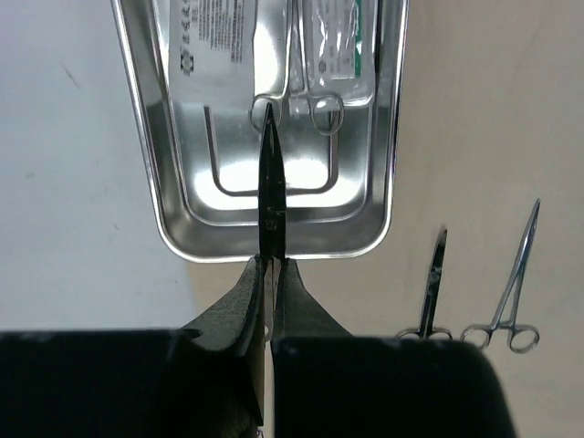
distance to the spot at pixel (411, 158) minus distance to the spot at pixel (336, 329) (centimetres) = 18.5
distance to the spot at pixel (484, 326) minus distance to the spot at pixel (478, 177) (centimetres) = 6.3
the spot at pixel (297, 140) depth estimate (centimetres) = 25.7
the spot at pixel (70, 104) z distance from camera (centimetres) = 24.8
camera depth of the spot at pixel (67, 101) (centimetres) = 24.7
